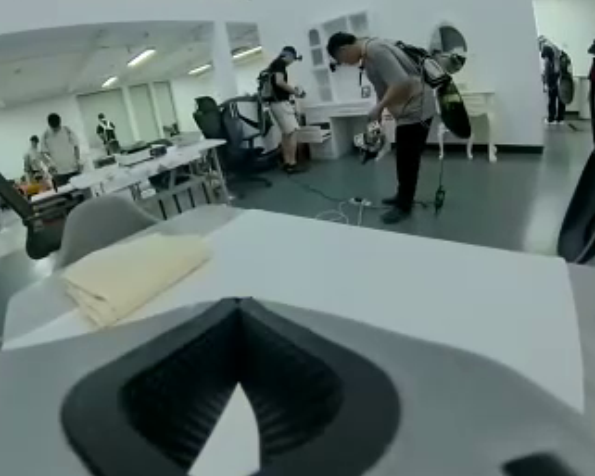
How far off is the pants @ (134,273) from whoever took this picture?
0.523 meters from the camera.

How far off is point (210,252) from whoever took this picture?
0.609 meters from the camera.

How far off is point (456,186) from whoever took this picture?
2.516 meters from the camera.

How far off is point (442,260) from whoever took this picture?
0.498 meters from the camera.

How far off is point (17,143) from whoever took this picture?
4.109 meters from the camera.

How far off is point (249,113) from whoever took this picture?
3.573 meters from the camera.

